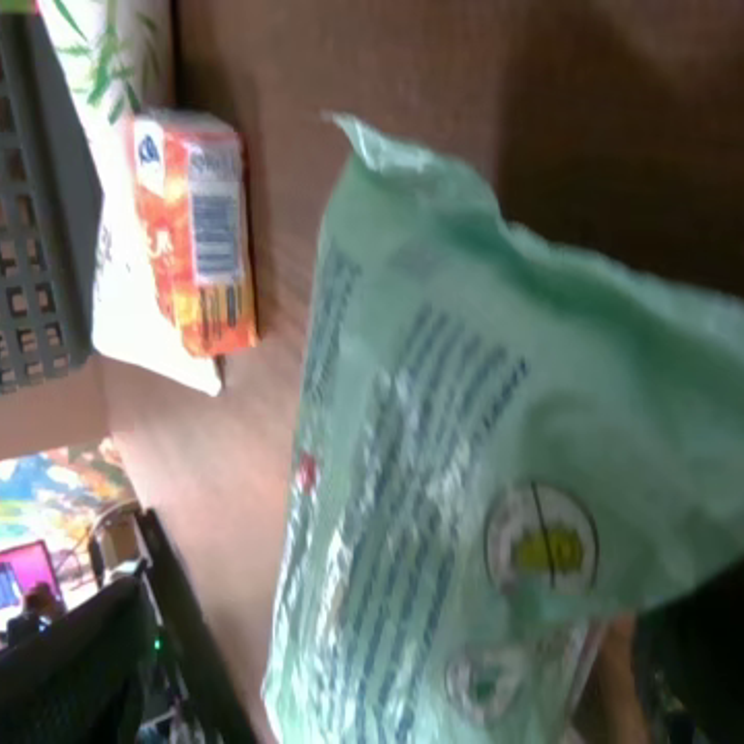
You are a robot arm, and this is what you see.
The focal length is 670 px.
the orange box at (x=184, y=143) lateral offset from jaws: Left 6 cm.
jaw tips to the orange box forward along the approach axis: 14 cm.
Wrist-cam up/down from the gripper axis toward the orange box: Up.
